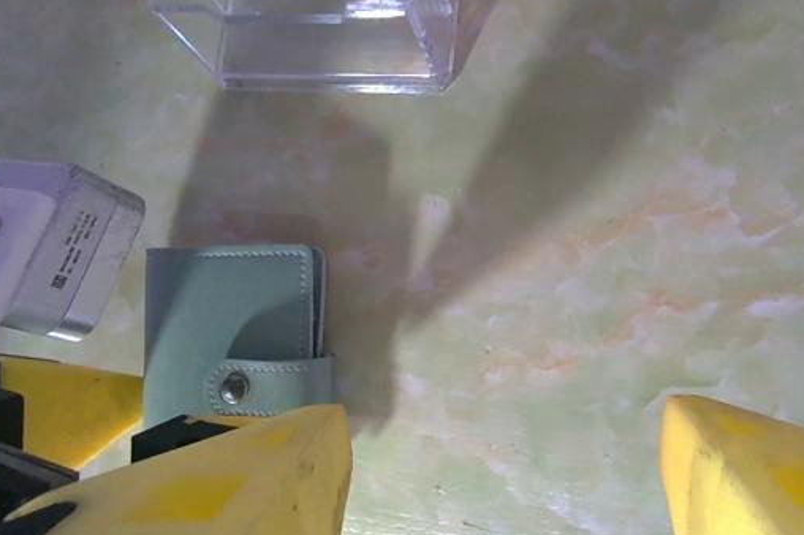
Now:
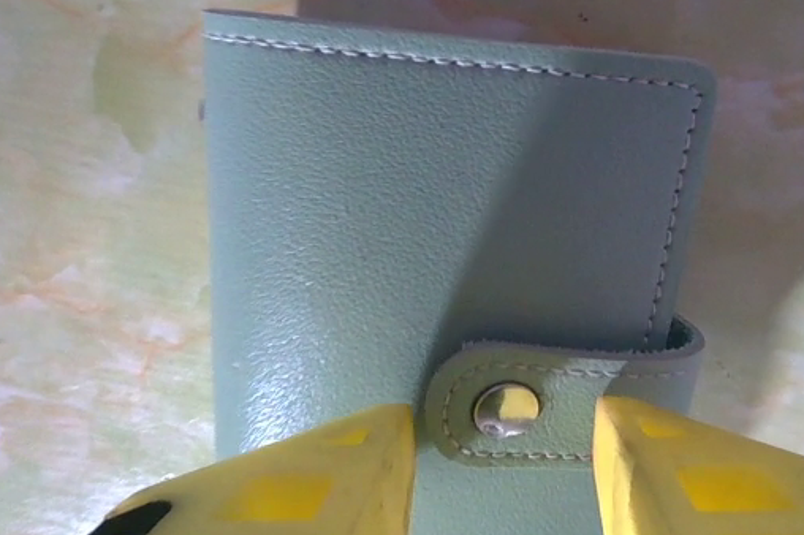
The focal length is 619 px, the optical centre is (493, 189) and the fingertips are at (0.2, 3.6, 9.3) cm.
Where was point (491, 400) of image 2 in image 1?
[227, 385]
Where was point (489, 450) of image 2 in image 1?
[230, 410]
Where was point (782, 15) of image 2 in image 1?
[359, 223]
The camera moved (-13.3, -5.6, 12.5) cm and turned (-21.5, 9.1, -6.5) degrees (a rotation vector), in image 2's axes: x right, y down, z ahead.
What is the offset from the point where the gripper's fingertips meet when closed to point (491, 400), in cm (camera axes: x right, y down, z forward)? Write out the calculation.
Same point in image 1: (227, 385)
Lens distortion: small
Corrected for the turn = (227, 385) rotated by (21.5, -9.1, 6.5) degrees = (105, 114)
Disparity in x = 105 - 491 = -386 px
Pixels from centre = 105 - 493 = -388 px
Depth = (focal length × move right - pixels from centre × move ahead) / disparity = (619 × (-13.3) - (-388) × 12.5) / (-386) = (-8232.7 - (-4850)) / (-386) = -3382.7 / (-386) = 8.8 cm
Right of the camera = (x - centre x) × depth / focal length = (491 - 493) × 8.8 / 619 = 0.0 cm
Down from the camera = (y - centre y) × depth / focal length = (400 - 189) × 8.8 / 619 = 3.0 cm
Offset = (right, down, depth) - fingertips = (0.0, 3.0, 8.8) - (0.2, 3.6, 9.3) = (-0.2, -0.6, -0.5) cm
Between the fingers? yes
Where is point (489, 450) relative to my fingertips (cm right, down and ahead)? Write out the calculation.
Same point in image 1: (230, 410)
Lens distortion: small
Corrected for the turn = (230, 410) rotated by (21.5, -9.1, 6.5) degrees = (110, 140)
Disparity in x = 110 - 489 = -379 px
Pixels from centre = 110 - 493 = -383 px
Depth = (focal length × move right - pixels from centre × move ahead) / disparity = (619 × (-13.3) - (-383) × 12.5) / (-379) = (-8232.7 - (-4787.5)) / (-379) = -3445.2 / (-379) = 9.1 cm
Right of the camera = (x - centre x) × depth / focal length = (489 - 493) × 9.1 / 619 = -0.1 cm
Down from the camera = (y - centre y) × depth / focal length = (450 - 189) × 9.1 / 619 = 3.8 cm
Offset = (right, down, depth) - fingertips = (-0.1, 3.8, 9.1) - (0.2, 3.6, 9.3) = (-0.3, 0.2, -0.2) cm
Between the fingers? yes
